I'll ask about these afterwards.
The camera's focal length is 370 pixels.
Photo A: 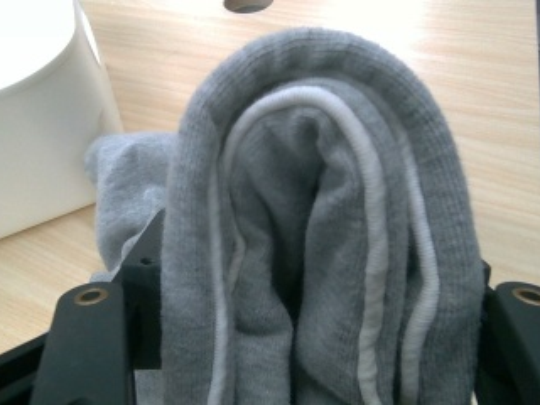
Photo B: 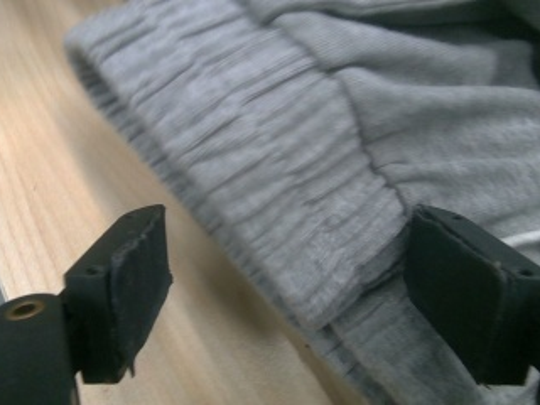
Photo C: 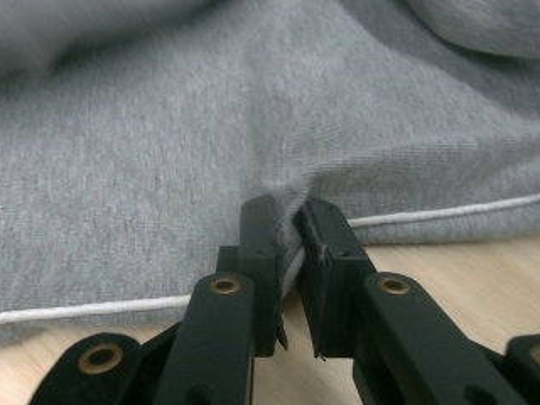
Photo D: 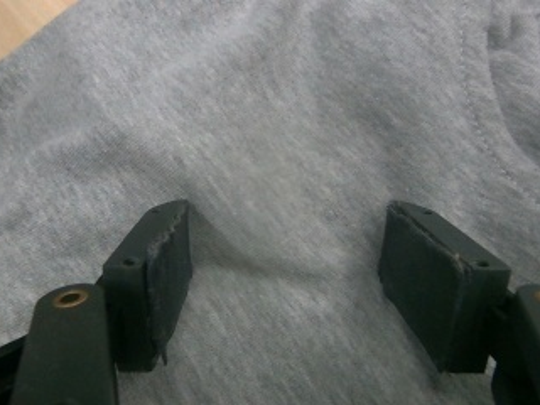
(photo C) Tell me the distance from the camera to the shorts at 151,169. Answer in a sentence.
It's about 0.100 metres away.
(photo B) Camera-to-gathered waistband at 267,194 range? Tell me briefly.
Somewhere near 0.085 metres.
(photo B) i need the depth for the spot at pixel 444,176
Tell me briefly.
About 0.101 metres.
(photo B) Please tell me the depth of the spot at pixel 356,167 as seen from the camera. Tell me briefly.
Somewhere near 0.095 metres.
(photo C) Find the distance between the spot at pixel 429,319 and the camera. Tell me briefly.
Maybe 0.059 metres.
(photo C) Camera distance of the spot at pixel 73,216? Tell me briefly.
Around 0.093 metres.
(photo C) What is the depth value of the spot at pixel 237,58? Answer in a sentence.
It's roughly 0.129 metres from the lens.
